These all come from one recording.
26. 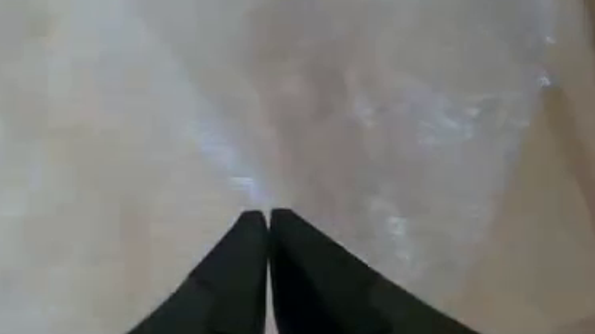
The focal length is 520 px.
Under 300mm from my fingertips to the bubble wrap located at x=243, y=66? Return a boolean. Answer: true
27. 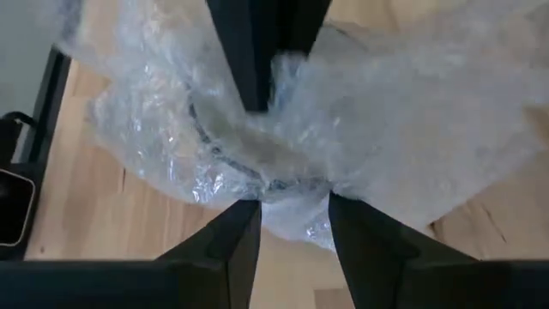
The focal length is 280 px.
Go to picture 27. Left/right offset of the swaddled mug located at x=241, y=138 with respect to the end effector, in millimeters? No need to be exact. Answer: left: 22mm
